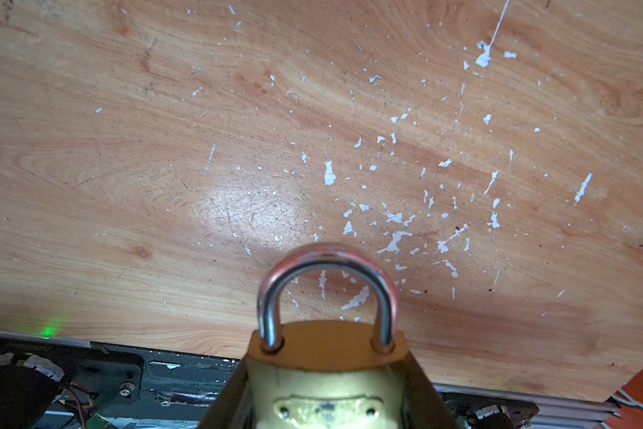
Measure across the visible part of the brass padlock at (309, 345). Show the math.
Physical size ≈ 4.7 cm
Opposite edges: (251, 339), (405, 357)
Size in the image = √((405 - 251)² + (357 - 339)²) = 155 px
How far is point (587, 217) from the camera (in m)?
0.28
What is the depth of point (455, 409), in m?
0.40
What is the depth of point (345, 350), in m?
0.08
